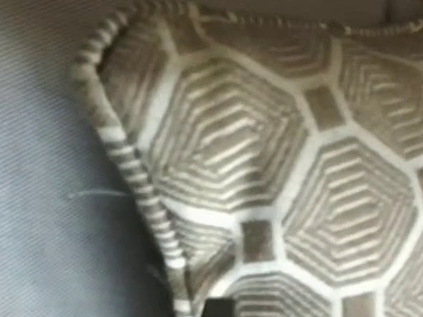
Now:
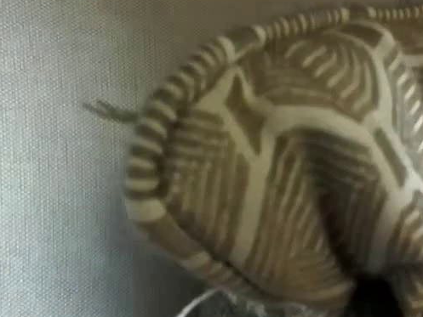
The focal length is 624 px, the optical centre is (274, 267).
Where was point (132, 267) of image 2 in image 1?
hidden
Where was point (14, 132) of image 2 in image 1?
hidden
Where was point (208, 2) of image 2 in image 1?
out of view
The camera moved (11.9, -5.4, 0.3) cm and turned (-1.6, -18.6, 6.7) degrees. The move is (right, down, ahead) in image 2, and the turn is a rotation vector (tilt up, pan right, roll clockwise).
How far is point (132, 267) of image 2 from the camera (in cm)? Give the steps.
Match in image 1: hidden, so can't triangulate
Depth by eye ~ 28.1 cm
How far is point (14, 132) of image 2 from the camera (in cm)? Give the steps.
Match in image 1: hidden, so can't triangulate
Depth by eye ~ 25.3 cm
